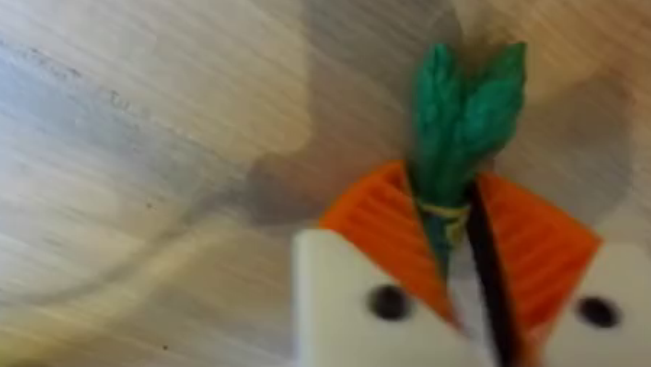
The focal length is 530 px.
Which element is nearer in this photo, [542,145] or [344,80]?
[344,80]

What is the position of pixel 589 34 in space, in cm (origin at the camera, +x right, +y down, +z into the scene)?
(9.1, -5.2, 18.8)

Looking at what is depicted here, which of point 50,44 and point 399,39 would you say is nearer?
point 50,44

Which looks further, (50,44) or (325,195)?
(325,195)

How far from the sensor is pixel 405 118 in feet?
0.616

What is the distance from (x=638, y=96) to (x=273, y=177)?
13.9 centimetres

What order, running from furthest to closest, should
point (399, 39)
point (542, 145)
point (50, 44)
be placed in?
point (542, 145) > point (399, 39) > point (50, 44)

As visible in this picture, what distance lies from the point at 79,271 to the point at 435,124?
0.140m

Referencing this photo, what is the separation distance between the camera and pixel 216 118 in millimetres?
175

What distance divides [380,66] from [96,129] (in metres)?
0.096

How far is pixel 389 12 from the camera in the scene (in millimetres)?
171

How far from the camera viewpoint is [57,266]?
0.188 metres

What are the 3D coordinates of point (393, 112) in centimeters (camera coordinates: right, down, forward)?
(2.4, -2.5, 18.6)

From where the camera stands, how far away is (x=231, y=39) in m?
0.165

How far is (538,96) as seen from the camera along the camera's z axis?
194 millimetres

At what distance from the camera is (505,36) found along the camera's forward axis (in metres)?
0.182

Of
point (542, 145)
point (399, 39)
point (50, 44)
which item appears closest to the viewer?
point (50, 44)

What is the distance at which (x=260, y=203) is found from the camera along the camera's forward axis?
19.2 cm

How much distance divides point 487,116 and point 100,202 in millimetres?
137

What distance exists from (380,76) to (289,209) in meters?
0.058

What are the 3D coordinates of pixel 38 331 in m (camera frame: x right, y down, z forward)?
(-0.110, 0.057, 0.198)

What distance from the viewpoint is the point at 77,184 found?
0.176 meters

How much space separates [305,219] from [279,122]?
39mm
